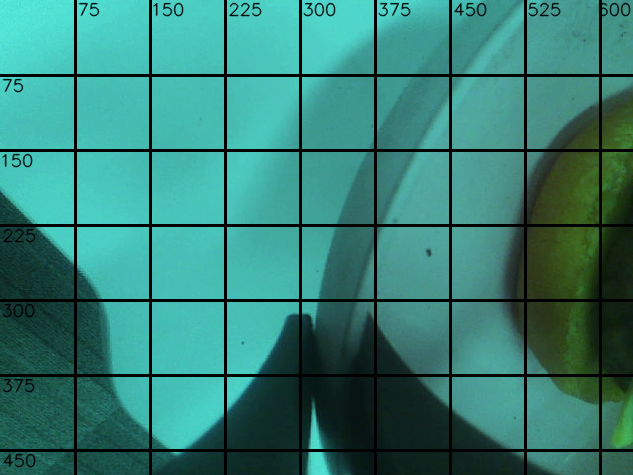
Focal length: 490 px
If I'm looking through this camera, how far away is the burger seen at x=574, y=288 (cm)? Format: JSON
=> {"answer_cm": 13.4}
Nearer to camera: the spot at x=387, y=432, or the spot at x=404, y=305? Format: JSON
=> {"answer": "spot at x=387, y=432"}
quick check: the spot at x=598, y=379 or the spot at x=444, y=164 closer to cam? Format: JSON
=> {"answer": "spot at x=444, y=164"}
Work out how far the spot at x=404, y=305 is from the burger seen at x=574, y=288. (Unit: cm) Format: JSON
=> {"answer_cm": 4.8}
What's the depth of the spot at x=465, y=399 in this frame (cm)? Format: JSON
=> {"answer_cm": 14.4}
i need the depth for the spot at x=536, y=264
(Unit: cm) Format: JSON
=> {"answer_cm": 14.3}
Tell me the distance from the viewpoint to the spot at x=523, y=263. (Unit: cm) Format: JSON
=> {"answer_cm": 14.6}
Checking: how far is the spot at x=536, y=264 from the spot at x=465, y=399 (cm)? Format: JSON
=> {"answer_cm": 4.4}
